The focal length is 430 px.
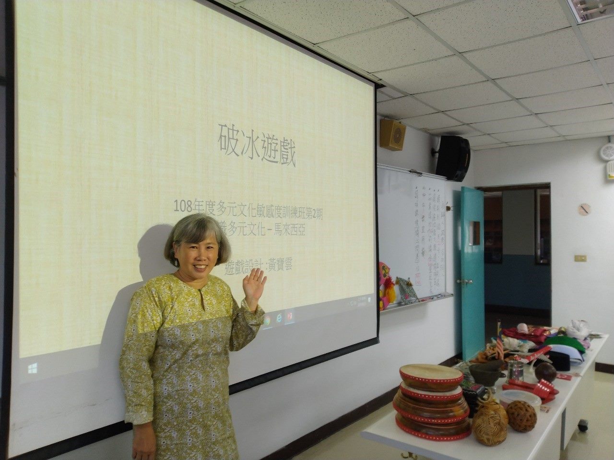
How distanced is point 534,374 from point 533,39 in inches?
70.9

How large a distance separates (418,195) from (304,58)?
2135mm

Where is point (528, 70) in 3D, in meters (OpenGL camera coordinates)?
(1.43, 1.03, -2.80)

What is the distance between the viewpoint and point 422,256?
4234 millimetres

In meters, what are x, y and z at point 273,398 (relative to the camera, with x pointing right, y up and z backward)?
(-0.20, -1.03, -2.65)

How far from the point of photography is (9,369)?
1.31 meters

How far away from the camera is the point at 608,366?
4.61 m

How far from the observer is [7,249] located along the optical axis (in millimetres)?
1307

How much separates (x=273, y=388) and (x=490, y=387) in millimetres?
1257

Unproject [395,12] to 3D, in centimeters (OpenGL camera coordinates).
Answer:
(43, 105, -209)

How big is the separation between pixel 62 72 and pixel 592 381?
3.93 meters

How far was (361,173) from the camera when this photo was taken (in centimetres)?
285

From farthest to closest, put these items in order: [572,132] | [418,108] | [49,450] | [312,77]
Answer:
[572,132] > [418,108] > [312,77] > [49,450]

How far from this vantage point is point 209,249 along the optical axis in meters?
1.60

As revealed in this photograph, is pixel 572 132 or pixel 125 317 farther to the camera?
pixel 572 132

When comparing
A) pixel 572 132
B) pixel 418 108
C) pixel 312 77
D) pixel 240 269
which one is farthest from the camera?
pixel 572 132

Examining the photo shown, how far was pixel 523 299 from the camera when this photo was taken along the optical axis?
24.3 ft

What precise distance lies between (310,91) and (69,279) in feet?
5.21

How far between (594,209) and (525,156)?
94cm

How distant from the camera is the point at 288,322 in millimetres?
2273

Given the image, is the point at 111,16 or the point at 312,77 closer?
the point at 111,16

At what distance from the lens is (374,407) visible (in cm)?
361
